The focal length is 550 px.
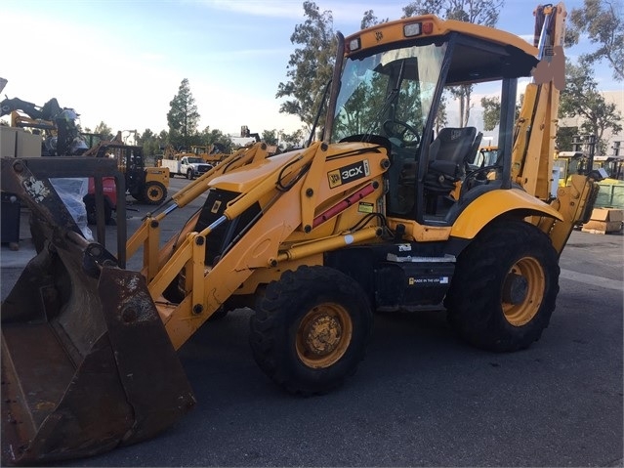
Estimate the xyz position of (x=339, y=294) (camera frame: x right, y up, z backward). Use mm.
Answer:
(195, -433, -3908)

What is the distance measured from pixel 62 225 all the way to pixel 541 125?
4874 millimetres

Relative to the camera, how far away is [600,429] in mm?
3719

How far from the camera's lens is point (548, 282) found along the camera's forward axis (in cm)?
528

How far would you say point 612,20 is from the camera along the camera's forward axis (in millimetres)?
29109

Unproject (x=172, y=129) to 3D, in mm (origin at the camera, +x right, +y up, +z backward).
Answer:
(-15974, 11953, -62531)

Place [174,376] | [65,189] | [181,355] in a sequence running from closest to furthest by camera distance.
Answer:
[174,376]
[181,355]
[65,189]

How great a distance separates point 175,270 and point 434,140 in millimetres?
2714

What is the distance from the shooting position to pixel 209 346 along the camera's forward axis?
495 cm

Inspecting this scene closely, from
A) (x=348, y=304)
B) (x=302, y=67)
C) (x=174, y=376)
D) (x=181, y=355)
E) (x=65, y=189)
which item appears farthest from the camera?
(x=302, y=67)

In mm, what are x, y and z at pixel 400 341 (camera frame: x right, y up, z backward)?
(873, -1055, -5367)

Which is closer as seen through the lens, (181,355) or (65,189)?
(181,355)

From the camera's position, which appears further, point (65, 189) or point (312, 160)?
point (65, 189)

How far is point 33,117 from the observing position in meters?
18.7

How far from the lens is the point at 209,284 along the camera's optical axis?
12.5ft

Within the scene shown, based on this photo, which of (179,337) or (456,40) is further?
(456,40)

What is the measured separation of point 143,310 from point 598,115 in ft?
115

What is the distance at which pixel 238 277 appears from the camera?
13.0 ft

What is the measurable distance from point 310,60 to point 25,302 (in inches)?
1505

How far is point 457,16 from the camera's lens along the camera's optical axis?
76.2 ft

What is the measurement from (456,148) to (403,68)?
3.06ft

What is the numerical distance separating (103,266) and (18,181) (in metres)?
0.82

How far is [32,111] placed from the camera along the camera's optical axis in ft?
58.7
